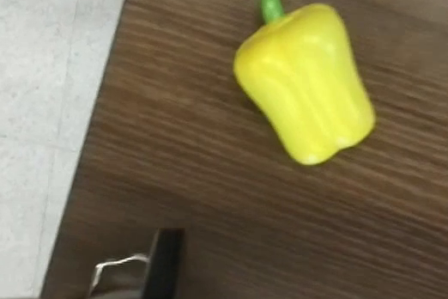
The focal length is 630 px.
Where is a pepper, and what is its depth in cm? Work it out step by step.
Location: (305, 81)
Edges: (261, 11), (356, 144)
Size in pixels = sqrt((356 - 261)**2 + (144 - 11)**2) = 163 px
Physical size ~ 6.3 cm
Depth = focal length * physical size / size in pixels = 630 * 6.3 / 163 = 24.3 cm
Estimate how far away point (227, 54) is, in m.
0.27
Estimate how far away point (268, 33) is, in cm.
23.1
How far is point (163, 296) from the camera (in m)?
0.12
